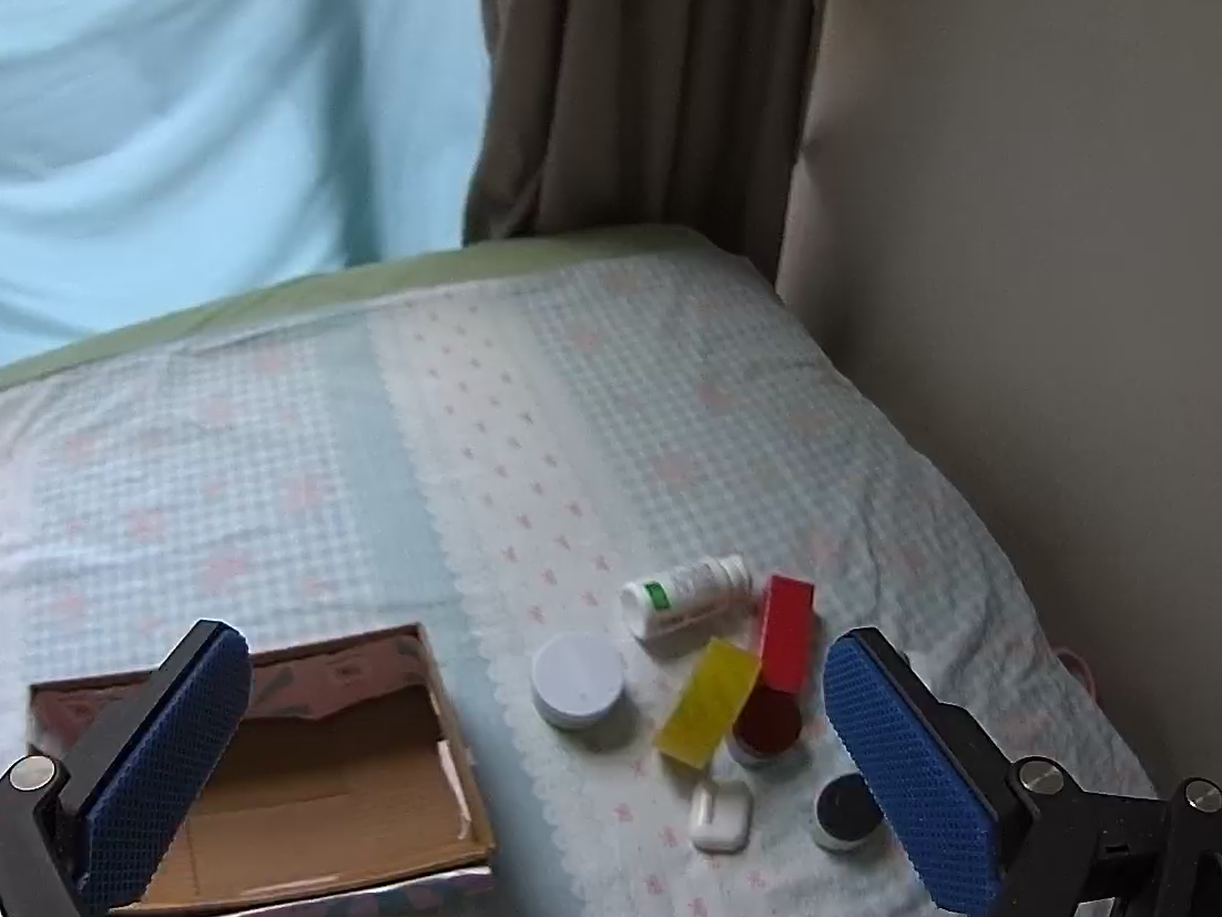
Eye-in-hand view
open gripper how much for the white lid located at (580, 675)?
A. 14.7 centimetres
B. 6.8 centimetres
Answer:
B.
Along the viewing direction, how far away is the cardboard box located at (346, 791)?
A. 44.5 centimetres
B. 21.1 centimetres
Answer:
A.
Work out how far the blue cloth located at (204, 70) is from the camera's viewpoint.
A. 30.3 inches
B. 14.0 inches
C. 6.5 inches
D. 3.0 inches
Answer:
A.
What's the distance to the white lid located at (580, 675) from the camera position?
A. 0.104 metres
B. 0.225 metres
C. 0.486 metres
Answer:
C.
